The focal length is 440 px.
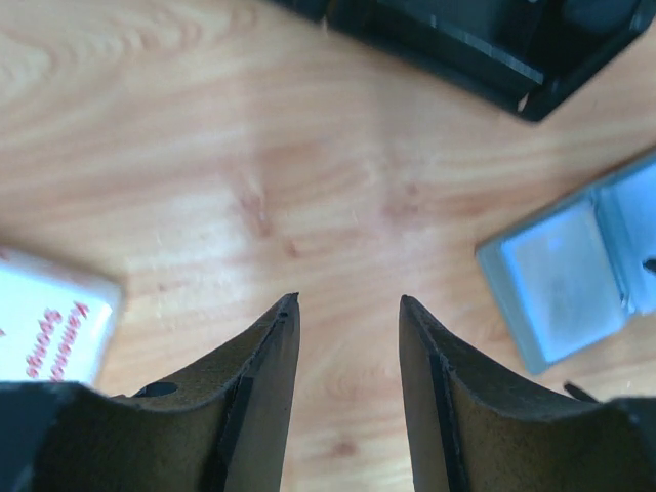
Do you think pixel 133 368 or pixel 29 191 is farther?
pixel 133 368

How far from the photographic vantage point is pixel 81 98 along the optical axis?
22.7 centimetres

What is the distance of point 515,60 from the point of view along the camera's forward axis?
20.2 centimetres

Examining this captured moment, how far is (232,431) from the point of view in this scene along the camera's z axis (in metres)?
0.064

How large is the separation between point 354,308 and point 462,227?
0.271 feet

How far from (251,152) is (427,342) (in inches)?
6.78

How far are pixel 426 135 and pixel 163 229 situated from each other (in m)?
0.156

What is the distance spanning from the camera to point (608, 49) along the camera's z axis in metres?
0.182

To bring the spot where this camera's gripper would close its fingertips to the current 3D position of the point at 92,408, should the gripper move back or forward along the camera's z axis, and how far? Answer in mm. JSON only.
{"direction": "back", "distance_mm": 113}

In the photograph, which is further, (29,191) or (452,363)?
(29,191)

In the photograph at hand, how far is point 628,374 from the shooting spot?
1.007 feet

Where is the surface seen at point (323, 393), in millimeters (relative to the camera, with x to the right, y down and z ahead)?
(-3, 94, 282)

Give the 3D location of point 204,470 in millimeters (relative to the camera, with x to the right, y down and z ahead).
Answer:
(-16, 29, 57)

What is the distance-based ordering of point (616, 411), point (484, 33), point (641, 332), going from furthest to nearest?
point (641, 332) → point (484, 33) → point (616, 411)

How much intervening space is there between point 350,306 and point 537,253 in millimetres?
120

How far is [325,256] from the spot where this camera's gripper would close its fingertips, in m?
0.113

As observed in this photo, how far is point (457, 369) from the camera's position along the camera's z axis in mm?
84

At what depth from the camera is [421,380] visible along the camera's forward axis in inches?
3.82

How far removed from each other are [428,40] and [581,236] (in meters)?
0.155

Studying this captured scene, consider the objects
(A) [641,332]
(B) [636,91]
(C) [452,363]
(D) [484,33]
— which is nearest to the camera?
(C) [452,363]

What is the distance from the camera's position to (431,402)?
0.282 feet

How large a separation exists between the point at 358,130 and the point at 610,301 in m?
0.198

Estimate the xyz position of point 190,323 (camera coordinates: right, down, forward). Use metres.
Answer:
(-0.080, 0.045, 0.261)

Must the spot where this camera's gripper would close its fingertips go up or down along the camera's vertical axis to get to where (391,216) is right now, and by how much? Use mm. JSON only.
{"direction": "up", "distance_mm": 36}

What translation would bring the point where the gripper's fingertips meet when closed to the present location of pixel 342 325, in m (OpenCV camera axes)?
(0.002, 0.030, 0.123)

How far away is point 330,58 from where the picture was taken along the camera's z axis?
235 mm
